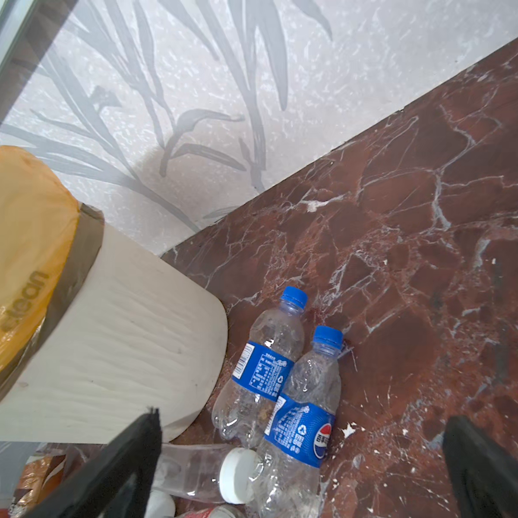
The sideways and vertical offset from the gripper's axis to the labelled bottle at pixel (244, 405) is 50mm left and 159mm down.
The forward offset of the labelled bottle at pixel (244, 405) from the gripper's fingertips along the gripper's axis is 135mm.
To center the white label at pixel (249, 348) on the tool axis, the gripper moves 48mm left and 129mm down.
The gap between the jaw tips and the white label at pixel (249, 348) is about 224mm.
